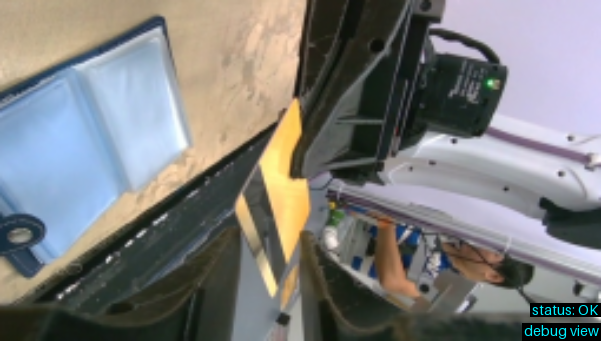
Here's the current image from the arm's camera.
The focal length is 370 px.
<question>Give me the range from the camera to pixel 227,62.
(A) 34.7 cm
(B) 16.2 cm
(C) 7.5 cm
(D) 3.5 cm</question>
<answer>(A)</answer>
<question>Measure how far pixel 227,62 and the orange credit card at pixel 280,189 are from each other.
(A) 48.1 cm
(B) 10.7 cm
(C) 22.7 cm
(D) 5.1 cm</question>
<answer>(C)</answer>
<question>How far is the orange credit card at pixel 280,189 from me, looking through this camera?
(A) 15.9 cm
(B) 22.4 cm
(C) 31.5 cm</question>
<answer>(A)</answer>
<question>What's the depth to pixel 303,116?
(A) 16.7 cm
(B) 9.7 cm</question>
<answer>(A)</answer>
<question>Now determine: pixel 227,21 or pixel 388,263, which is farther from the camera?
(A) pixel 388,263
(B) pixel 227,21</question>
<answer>(A)</answer>
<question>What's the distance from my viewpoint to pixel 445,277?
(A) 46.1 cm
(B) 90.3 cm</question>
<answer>(B)</answer>
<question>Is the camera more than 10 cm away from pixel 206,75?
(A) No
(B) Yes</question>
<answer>(B)</answer>
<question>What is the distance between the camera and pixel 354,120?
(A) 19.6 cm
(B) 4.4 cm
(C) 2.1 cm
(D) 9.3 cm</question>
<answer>(A)</answer>
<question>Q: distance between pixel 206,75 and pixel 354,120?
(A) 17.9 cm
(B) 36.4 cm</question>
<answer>(A)</answer>
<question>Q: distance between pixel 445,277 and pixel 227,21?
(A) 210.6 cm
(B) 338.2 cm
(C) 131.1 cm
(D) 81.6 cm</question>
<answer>(D)</answer>
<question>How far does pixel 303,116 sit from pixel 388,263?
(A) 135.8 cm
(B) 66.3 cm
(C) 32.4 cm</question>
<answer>(A)</answer>
